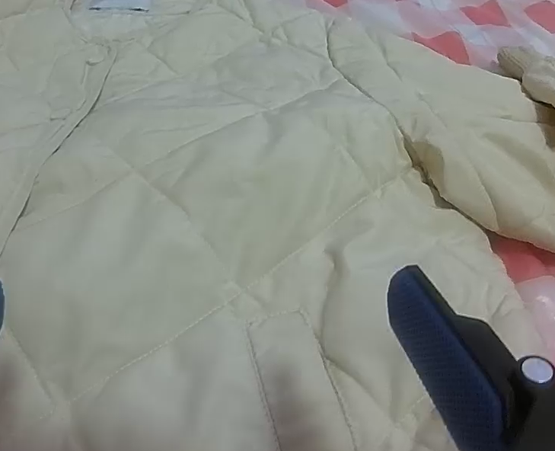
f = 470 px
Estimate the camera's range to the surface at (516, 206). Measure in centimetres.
about 24.2 cm
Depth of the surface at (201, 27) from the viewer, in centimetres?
about 37.5 cm
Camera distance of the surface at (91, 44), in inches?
about 13.7 in
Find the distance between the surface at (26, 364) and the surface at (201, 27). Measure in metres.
about 0.316 m
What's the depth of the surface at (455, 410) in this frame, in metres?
about 0.083 m
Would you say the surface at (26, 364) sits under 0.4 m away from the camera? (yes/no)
yes
